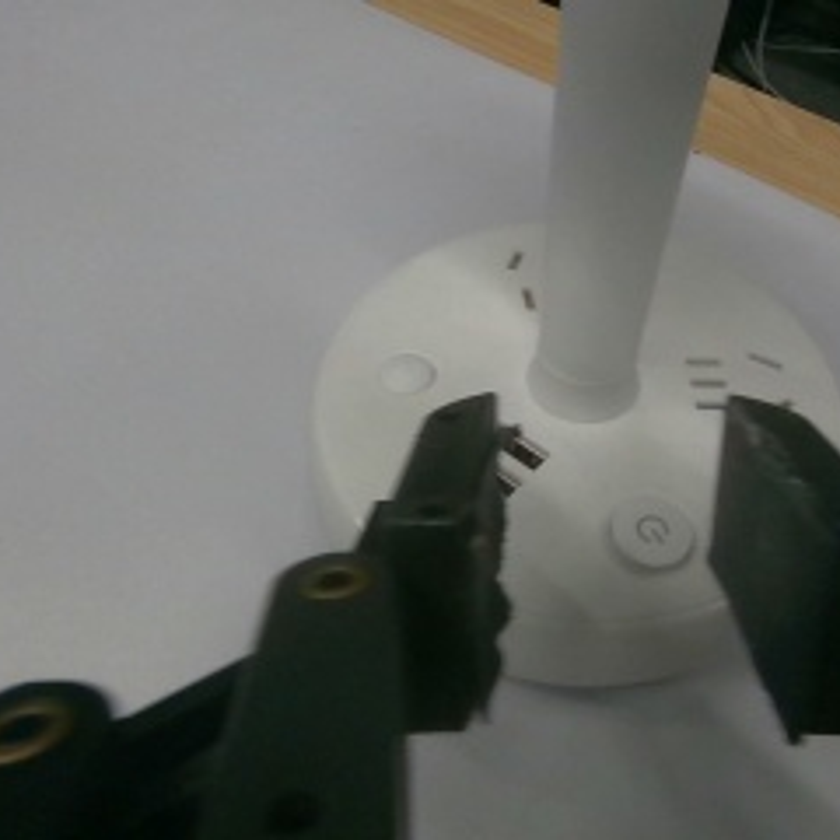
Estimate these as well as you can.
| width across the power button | 1.5 cm |
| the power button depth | 14.3 cm |
